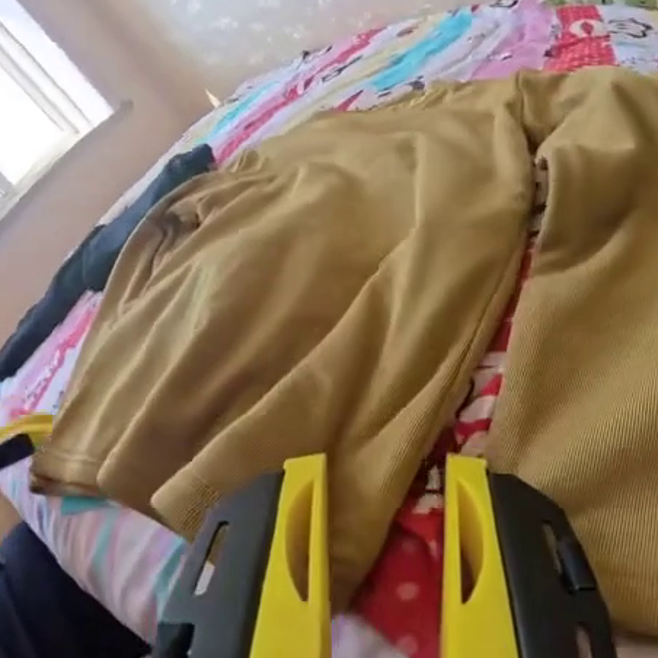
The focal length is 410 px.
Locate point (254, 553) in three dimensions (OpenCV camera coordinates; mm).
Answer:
(-17, 47, 78)

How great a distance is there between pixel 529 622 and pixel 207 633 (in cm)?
6.2

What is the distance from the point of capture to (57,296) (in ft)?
2.783

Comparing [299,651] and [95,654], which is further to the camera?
[95,654]

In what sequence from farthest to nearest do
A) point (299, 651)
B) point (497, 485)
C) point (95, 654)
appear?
point (95, 654), point (497, 485), point (299, 651)

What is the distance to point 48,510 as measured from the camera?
0.359m

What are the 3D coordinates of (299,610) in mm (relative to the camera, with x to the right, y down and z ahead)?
(-7, 51, 63)

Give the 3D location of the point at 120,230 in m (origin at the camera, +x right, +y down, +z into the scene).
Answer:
(-0.415, -0.220, 0.791)

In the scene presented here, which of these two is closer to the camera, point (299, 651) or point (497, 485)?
point (299, 651)

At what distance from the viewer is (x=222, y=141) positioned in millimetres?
1095

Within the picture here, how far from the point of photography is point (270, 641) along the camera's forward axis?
0.057 m

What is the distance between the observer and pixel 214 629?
6.0 cm

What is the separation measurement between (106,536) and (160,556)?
0.250ft

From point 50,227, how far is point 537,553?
6.847ft

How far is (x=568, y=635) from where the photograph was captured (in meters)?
0.050

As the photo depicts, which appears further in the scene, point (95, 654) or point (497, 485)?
point (95, 654)

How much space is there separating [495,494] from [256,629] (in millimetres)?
66

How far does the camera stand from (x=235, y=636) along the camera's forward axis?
0.058 meters

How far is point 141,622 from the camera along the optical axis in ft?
0.716

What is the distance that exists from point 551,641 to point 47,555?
1.904 feet

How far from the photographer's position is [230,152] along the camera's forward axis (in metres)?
0.931

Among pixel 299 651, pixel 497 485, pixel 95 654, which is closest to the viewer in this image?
pixel 299 651
